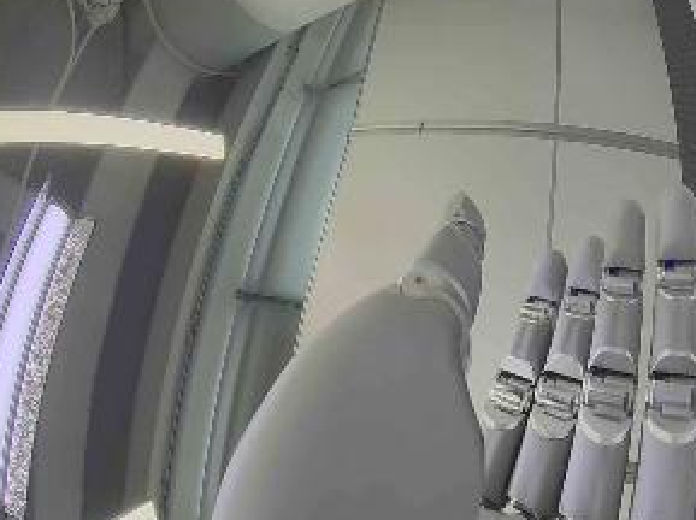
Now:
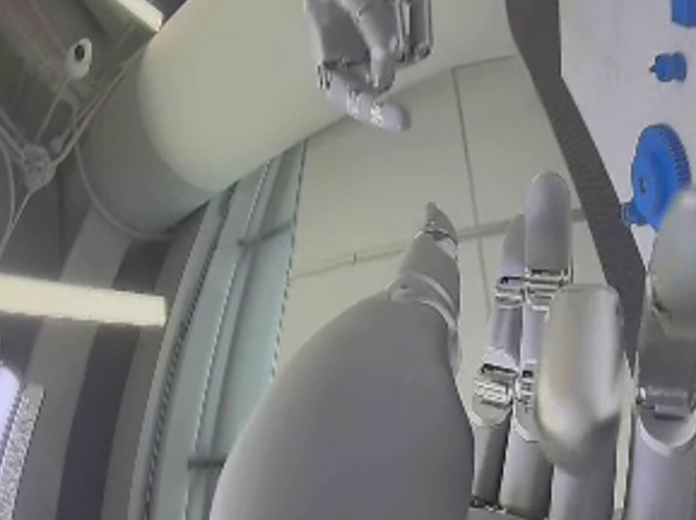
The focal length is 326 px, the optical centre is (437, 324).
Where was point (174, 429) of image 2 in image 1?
[224, 263]
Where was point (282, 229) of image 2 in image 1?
[351, 81]
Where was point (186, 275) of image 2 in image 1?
[249, 114]
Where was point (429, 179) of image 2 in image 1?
[515, 59]
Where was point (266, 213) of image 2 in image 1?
[335, 61]
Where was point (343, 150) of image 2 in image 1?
[425, 8]
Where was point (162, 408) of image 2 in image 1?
[215, 241]
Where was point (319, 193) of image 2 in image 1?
[394, 49]
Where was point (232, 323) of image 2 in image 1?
[292, 167]
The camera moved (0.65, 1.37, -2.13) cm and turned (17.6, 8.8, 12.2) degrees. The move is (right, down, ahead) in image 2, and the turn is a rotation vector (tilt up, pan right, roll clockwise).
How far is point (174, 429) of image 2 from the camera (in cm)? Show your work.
Same point in image 1: (224, 263)
Lens distortion: too large to triangulate
Estimated depth ≈ 142.2 cm
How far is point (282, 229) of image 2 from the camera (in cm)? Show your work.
Same point in image 1: (351, 81)
Lens distortion: too large to triangulate
Estimated depth ≈ 188.0 cm
